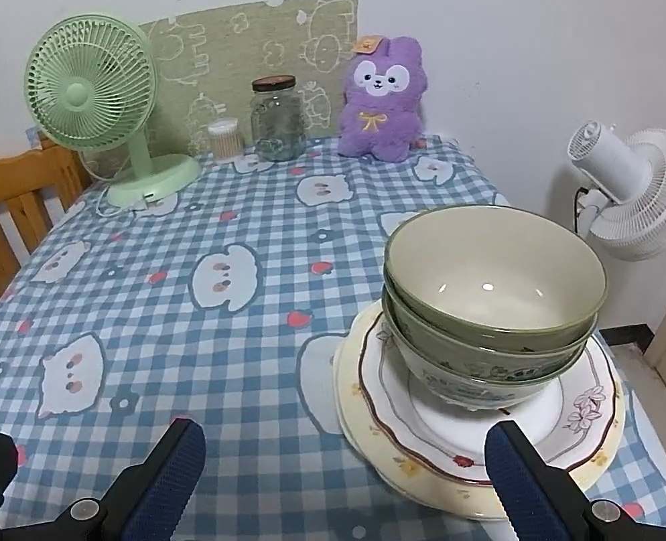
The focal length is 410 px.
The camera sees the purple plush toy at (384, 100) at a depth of 61.4 cm.
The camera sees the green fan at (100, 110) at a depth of 47.3 cm.
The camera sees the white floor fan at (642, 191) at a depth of 59.7 cm.
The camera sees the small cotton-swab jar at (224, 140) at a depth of 66.7 cm.
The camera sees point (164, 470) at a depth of 8.2 cm.
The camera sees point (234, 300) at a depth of 39.9 cm.
